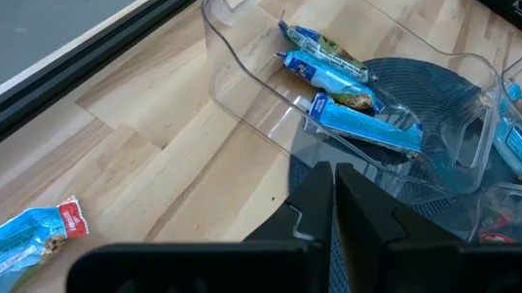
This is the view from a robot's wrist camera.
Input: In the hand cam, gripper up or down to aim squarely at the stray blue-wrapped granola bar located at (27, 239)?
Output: down
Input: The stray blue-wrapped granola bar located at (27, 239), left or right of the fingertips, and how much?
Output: 19.3 centimeters left
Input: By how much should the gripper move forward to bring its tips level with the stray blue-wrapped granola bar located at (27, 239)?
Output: 6.9 centimeters
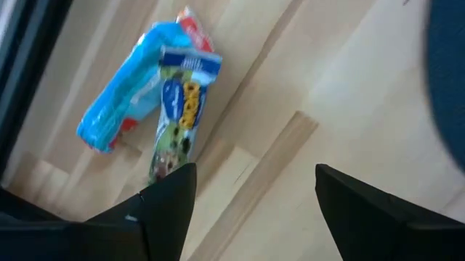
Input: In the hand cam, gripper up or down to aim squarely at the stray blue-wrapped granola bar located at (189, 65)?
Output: up
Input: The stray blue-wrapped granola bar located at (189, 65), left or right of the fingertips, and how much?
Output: 4.0 centimeters left
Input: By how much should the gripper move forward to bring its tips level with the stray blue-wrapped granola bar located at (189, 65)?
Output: 6.4 centimeters
